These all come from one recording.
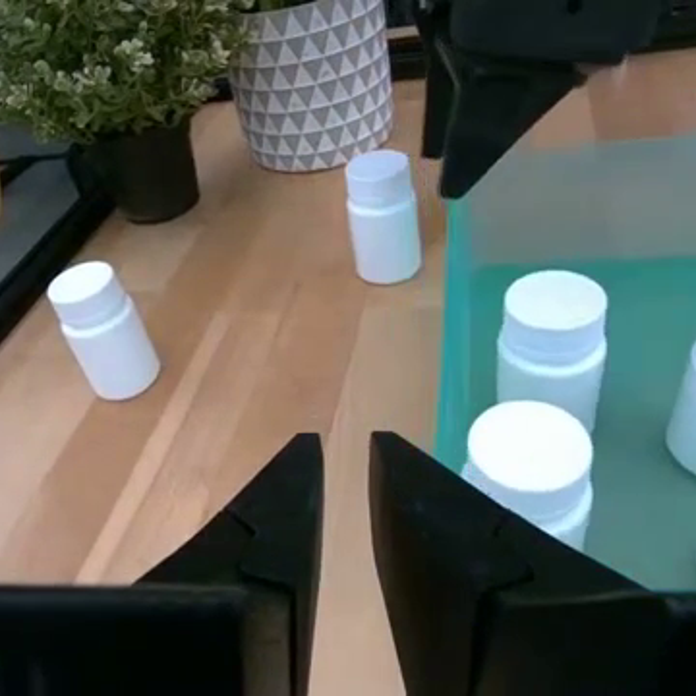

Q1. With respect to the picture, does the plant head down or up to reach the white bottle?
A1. Down.

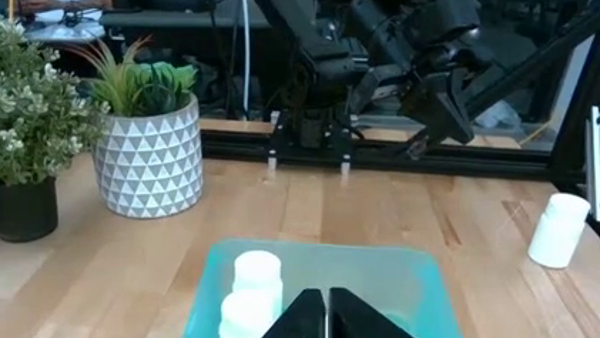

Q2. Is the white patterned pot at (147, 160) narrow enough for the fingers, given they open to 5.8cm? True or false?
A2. False.

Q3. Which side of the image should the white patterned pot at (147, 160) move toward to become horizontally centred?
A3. Right.

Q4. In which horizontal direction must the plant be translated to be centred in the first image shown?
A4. Right.

